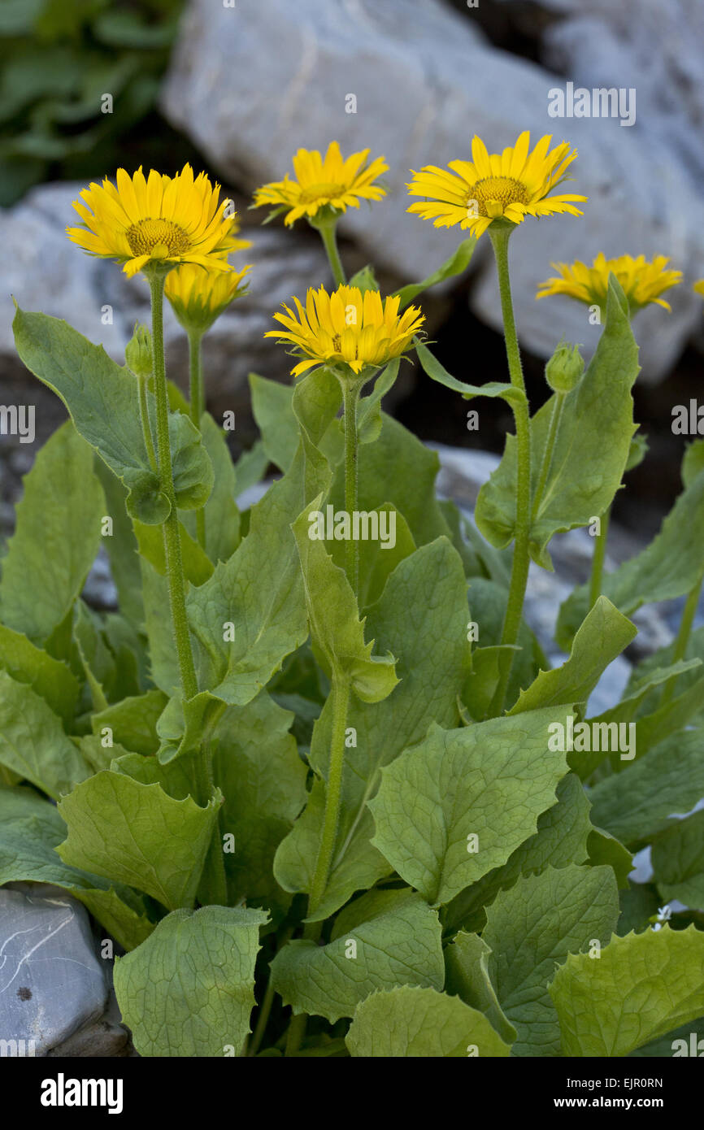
1. From where the camera sits, does the point at (45, 581) lie nearer than the broad green leaf near (390, 721)?
no
2. Estimate the distance between the camera and the flower stalk near (523, 474). Answer in cm.
I'd say 48.9 cm.
3. How far back from the lens is the point at (322, 208)? Answer in cm.
Somewhere near 51.5 cm.
4. the point at (311, 194) further than 100 cm from cam
no
5. In three-dimensional space, how far apart are the flower stalk near (523, 474) and the broad green leaf near (390, 721)? Answer in cm.
Approximately 8.3 cm.
6. does the point at (314, 417) sit further than 90 cm away from the lens
no
